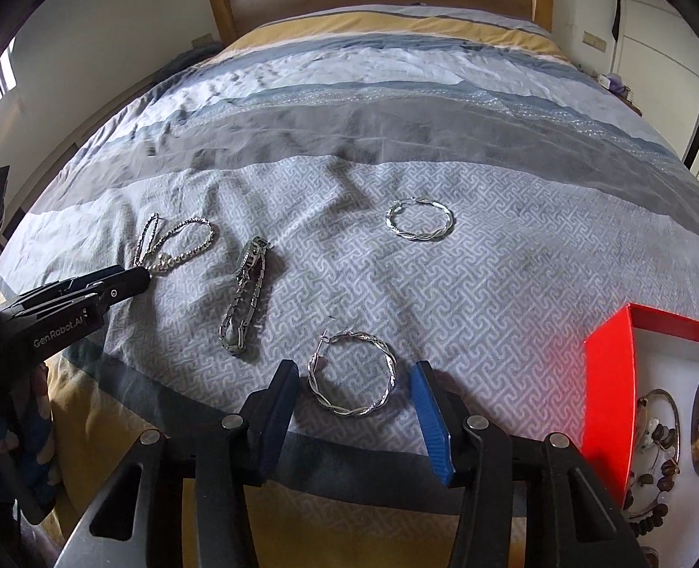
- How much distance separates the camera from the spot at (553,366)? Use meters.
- approx. 0.100 m
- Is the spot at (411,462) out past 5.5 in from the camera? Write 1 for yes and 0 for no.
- 0
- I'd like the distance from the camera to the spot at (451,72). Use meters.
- approx. 0.351 m
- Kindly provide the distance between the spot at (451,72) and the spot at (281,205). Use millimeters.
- approx. 397 mm
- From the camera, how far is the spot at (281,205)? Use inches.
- approx. 7.3 in
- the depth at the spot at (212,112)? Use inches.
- approx. 14.2 in
